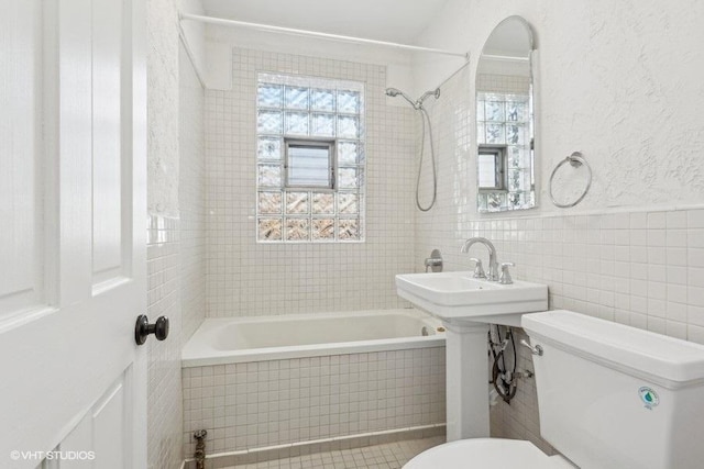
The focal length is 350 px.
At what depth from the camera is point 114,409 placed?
65 cm

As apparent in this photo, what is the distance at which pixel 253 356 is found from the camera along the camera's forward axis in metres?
1.74

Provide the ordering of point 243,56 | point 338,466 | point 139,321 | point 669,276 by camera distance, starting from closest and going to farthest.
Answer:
1. point 139,321
2. point 669,276
3. point 338,466
4. point 243,56

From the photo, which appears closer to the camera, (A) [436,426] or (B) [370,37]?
(A) [436,426]

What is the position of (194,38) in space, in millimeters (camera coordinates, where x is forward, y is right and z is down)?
(2043, -915, -1135)

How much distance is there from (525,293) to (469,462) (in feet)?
2.16

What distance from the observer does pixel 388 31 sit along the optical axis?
2617 millimetres

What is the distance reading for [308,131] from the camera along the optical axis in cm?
274

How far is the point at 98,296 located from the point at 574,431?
121cm

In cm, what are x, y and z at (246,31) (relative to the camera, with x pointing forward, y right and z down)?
(250, -74, -144)

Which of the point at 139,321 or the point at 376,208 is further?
the point at 376,208

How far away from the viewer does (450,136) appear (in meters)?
2.29

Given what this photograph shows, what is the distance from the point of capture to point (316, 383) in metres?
1.81

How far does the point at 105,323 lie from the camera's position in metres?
0.58

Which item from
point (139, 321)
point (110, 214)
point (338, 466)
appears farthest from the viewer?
point (338, 466)

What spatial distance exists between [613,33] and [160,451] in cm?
217

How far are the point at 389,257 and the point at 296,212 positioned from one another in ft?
2.68

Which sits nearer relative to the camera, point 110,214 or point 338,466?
point 110,214

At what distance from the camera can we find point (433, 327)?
91.1 inches

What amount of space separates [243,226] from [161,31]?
1386mm

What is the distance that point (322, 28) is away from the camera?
258 cm

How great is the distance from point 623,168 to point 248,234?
7.06 ft

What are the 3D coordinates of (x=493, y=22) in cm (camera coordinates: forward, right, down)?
(183, 73, -110)
